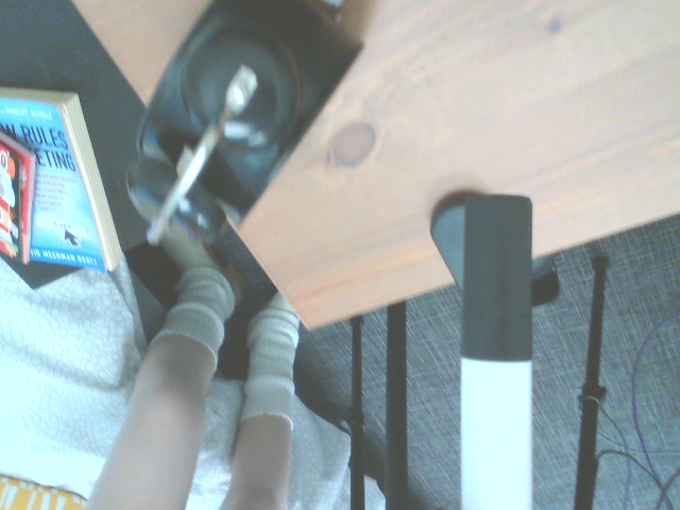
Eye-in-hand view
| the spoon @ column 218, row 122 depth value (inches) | 9.5 |
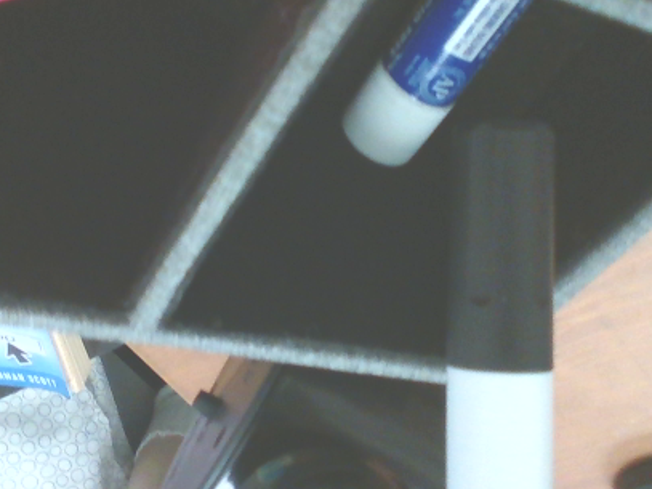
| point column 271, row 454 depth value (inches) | 8.5 |
